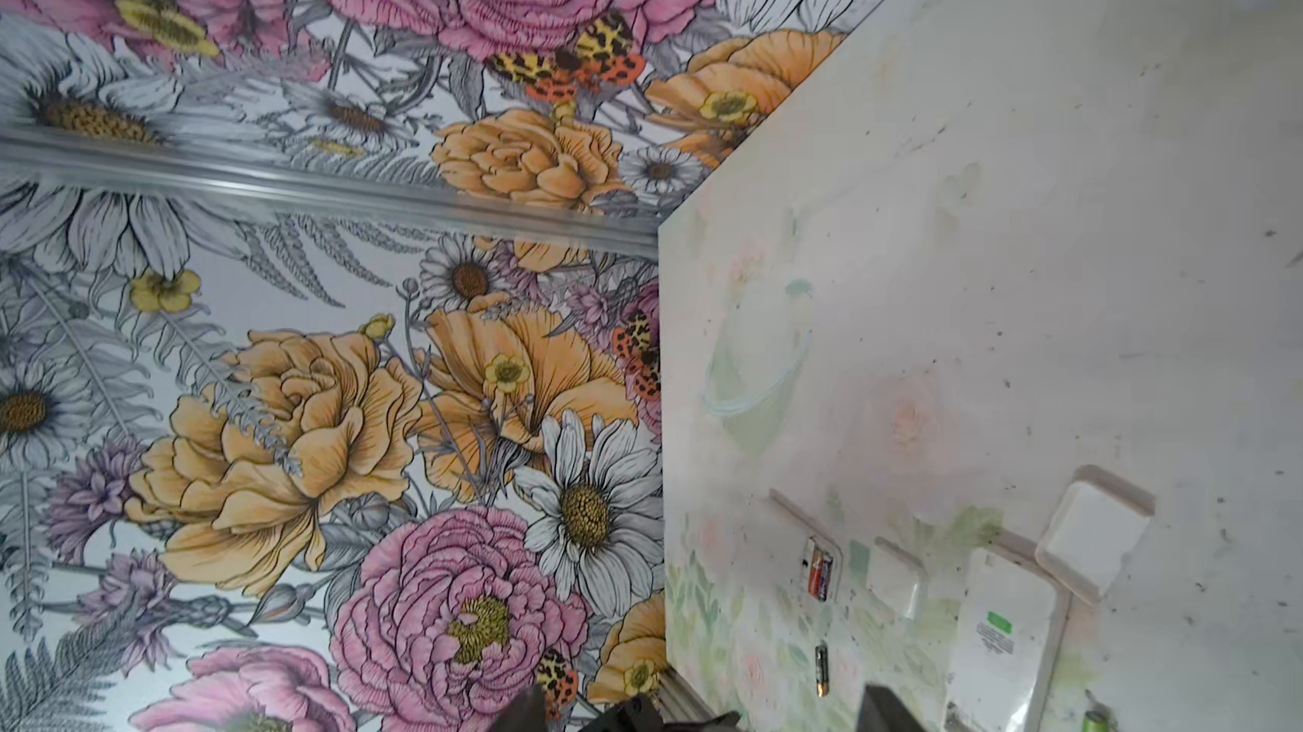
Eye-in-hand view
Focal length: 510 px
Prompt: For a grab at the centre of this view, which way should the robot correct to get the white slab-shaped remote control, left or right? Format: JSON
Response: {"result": "right"}

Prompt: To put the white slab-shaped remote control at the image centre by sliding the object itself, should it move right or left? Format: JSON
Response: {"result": "left"}

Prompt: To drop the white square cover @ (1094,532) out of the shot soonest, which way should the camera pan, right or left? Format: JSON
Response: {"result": "left"}

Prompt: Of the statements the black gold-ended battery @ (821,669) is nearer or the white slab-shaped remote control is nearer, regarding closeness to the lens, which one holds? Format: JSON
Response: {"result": "the white slab-shaped remote control is nearer"}

